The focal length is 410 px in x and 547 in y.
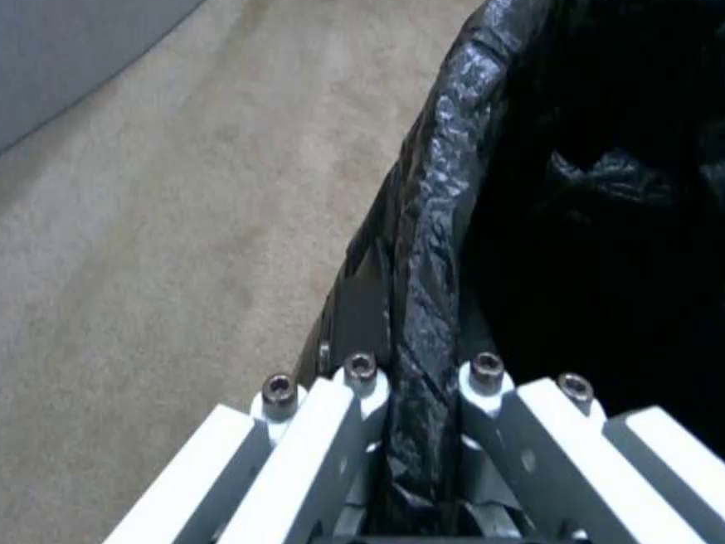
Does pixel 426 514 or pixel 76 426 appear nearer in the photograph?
pixel 426 514

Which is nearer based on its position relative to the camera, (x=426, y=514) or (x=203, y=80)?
(x=426, y=514)

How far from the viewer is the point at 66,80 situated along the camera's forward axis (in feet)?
1.919

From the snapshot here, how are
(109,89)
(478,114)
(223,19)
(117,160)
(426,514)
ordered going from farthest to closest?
(223,19), (109,89), (117,160), (478,114), (426,514)

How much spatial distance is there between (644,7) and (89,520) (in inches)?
18.79

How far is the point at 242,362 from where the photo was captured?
1.560 feet

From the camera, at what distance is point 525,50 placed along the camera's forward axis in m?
0.131

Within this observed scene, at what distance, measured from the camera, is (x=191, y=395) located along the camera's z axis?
442mm

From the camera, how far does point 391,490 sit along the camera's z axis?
8.9 cm

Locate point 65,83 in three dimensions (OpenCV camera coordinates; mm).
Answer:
(-433, -206, 582)

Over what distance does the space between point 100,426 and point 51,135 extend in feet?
1.188

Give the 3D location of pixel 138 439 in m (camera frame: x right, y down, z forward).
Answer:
(-0.226, 0.128, 0.407)

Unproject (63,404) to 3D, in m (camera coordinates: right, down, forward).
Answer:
(-0.302, 0.101, 0.405)

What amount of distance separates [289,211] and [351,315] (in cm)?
52.0

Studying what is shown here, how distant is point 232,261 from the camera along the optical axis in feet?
1.780

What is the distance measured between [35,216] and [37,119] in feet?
0.430

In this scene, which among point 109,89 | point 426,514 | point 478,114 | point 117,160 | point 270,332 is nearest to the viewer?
point 426,514

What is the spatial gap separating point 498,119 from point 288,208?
0.517 meters

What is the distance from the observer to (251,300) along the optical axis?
1.703ft

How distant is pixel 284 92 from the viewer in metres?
0.759

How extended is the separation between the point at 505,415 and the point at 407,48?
977mm

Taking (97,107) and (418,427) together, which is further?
(97,107)

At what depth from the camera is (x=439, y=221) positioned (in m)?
0.106
